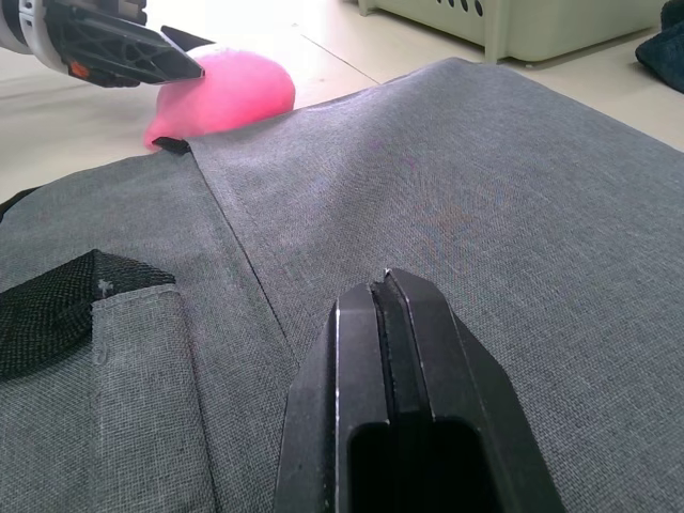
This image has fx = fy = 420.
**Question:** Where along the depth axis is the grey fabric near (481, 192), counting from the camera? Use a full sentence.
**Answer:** By my estimate, the grey fabric near (481, 192) is 161 mm from the camera.

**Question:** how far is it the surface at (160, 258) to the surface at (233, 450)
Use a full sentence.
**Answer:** The straight-line distance between the surface at (160, 258) and the surface at (233, 450) is 81 mm.

